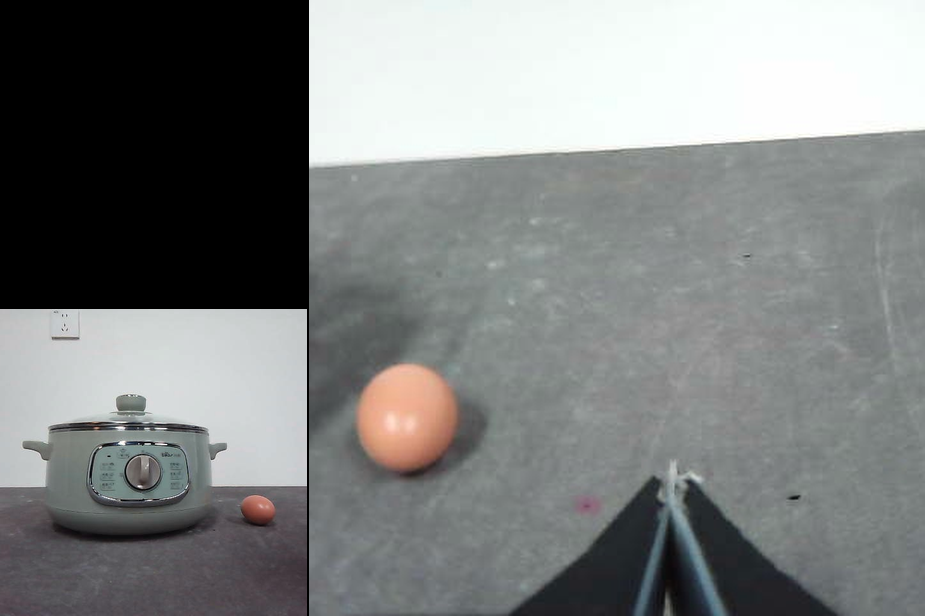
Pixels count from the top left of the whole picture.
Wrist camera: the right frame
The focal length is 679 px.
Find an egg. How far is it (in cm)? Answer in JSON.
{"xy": [406, 418], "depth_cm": 29.8}
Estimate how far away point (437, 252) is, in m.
0.520
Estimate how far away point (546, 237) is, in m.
0.534
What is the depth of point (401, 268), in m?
0.502
